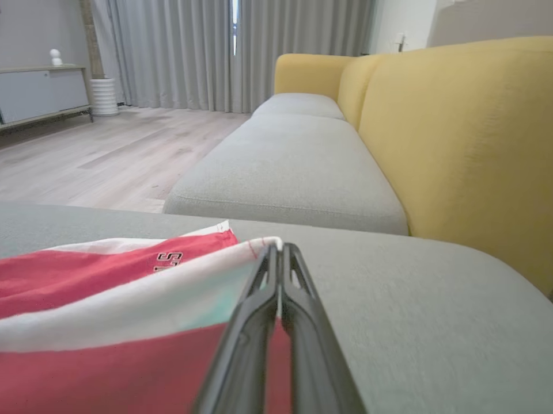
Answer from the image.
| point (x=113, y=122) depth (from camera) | 285.6 cm. |
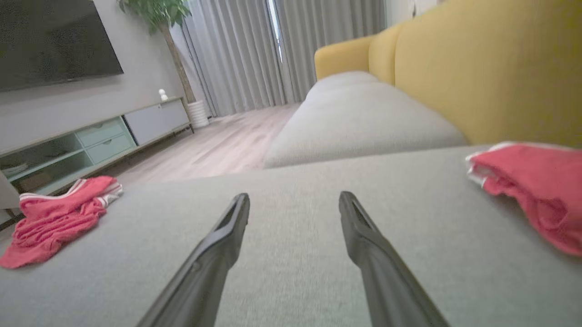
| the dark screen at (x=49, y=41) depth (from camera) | 173.4 cm. |
